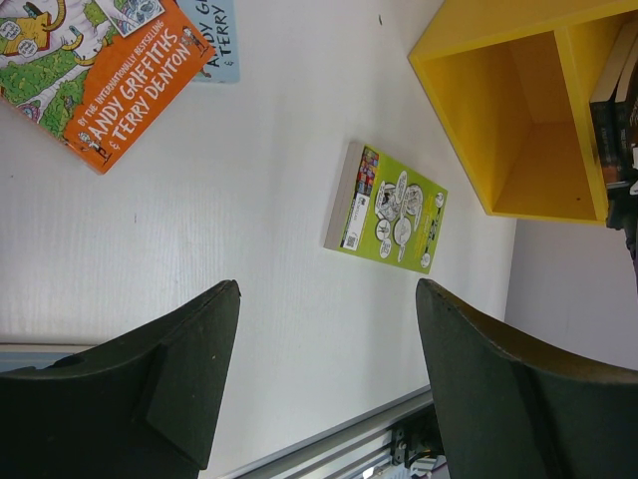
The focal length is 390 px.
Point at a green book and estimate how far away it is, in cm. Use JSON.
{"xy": [386, 219], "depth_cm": 49.8}
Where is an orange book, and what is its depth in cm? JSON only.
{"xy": [92, 69], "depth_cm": 25.4}
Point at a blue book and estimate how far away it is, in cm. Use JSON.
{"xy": [211, 15], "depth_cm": 32.5}
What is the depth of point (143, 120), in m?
0.279
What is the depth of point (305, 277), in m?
0.453
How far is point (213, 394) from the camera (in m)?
0.119
